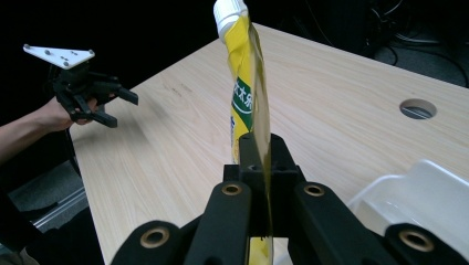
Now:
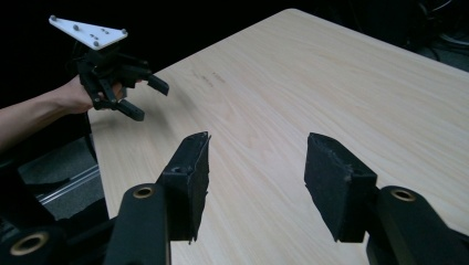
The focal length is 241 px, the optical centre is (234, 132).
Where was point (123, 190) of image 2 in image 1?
[104, 192]
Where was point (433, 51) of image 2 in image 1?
[391, 49]
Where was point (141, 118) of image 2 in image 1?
[114, 125]
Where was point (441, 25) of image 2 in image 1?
[395, 26]
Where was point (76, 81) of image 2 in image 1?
[54, 100]
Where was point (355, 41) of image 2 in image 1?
[302, 46]
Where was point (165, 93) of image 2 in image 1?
[136, 103]
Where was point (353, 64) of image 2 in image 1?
[299, 66]
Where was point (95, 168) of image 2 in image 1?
[82, 190]
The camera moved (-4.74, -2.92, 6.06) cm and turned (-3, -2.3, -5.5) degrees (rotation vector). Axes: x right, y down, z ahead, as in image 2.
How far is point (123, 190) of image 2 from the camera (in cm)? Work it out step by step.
Match in image 1: (104, 192)
Lens distortion: small
Without the rotation = (104, 192) rotated by (3, 2.3, 5.5) degrees = (113, 166)
Disparity in y = 166 − 190 = -24 px
Pixels from centre = 166 − 132 = 34 px
Depth = (focal length × move down − pixels from centre × move ahead) ÷ disparity = (241 × (-2.92) − 34 × 6.06) ÷ (-24) = (-703.72 − 206.04) ÷ (-24) = -909.76 ÷ (-24) = 37.9 cm
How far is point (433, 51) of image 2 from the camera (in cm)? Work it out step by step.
Match in image 1: (391, 49)
Lens distortion: small
Without the rotation = (391, 49) rotated by (3, 2.3, 5.5) degrees = (417, 49)
Disparity in x = 417 − 433 = -16 px
Pixels from centre = 417 − 234 = 183 px
Depth = (focal length × move right − pixels from centre × move ahead) ÷ disparity = (241 × (-4.74) − 183 × 6.06) ÷ (-16) = (-1142.34 − 1108.98) ÷ (-16) = -2251.32 ÷ (-16) = 140.7 cm
